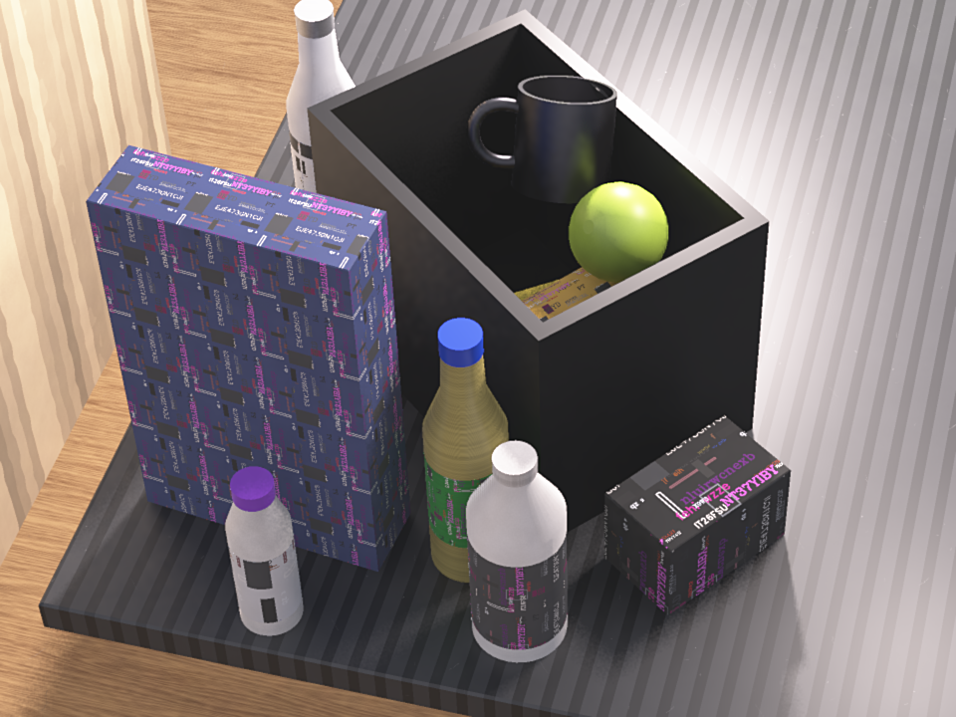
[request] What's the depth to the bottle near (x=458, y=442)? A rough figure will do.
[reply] ~161 cm
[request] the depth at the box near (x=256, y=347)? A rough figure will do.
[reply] ~159 cm
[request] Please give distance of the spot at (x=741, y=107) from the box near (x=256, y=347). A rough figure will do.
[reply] ~65 cm
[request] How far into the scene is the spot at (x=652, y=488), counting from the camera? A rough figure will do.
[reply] ~167 cm
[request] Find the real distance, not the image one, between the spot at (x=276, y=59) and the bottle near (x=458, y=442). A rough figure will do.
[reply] ~159 cm
